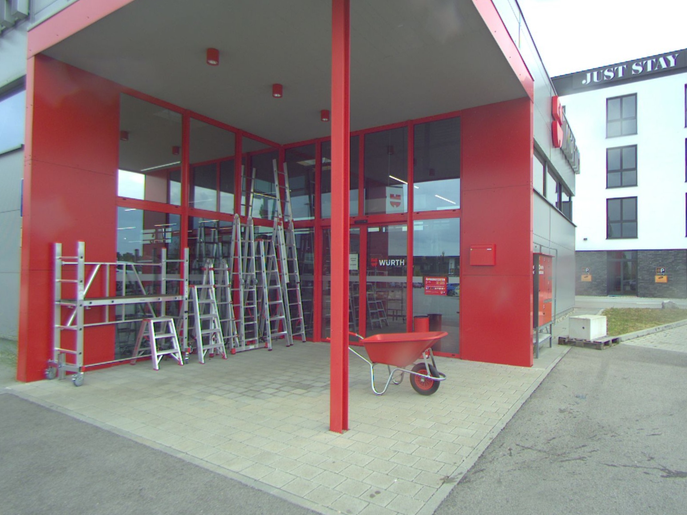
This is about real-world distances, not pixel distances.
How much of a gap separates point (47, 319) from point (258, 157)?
614 cm

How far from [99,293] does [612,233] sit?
30.2 meters

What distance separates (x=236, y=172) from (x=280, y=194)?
49.2 inches

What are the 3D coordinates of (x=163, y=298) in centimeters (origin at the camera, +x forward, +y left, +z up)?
(670, 272, -59)

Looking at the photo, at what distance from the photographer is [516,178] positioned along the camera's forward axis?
6707mm

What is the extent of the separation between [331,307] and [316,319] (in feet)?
16.3

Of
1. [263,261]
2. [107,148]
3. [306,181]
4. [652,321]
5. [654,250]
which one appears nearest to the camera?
[107,148]

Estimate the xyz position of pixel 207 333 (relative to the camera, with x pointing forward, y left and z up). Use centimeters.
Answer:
(727, 224, -120)

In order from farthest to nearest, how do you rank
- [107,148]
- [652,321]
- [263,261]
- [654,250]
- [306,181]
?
[654,250] > [652,321] > [306,181] > [263,261] > [107,148]

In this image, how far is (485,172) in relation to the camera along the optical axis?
6966mm

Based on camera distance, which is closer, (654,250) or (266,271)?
(266,271)

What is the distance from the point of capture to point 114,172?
661cm

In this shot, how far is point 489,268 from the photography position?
22.7 ft

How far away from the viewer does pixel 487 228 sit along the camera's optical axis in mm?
6927

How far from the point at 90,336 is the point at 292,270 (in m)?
3.79

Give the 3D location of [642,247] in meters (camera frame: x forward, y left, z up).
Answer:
(26.93, -18.72, 0.62)

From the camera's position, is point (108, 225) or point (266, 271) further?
point (266, 271)

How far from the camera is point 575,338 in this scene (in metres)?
8.49

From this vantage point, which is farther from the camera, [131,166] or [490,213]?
[131,166]

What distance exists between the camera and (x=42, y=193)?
18.8ft

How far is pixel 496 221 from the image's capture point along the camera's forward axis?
22.5 feet

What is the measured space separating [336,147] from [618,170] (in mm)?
30190

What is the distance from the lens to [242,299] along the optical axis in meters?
8.36
